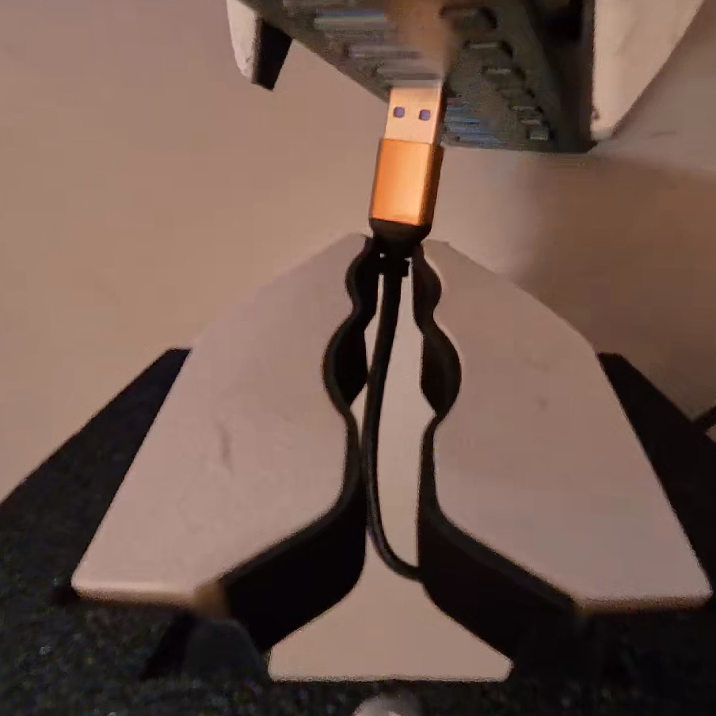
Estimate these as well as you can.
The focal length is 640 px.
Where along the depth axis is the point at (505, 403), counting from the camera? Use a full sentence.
The point at (505, 403) is at a depth of 8.5 cm.
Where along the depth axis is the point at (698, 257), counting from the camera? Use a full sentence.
The point at (698, 257) is at a depth of 20.1 cm.
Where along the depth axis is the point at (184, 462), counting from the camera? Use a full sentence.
The point at (184, 462) is at a depth of 7.9 cm.
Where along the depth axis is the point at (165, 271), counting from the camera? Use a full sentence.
The point at (165, 271) is at a depth of 27.6 cm.
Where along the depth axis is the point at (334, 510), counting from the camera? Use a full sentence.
The point at (334, 510) is at a depth of 7.3 cm.
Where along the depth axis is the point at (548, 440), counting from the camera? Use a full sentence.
The point at (548, 440) is at a depth of 8.0 cm.
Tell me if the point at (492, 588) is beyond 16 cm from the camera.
no
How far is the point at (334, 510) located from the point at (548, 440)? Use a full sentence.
The point at (548, 440) lies at a distance from the point at (334, 510) of about 2.8 cm.
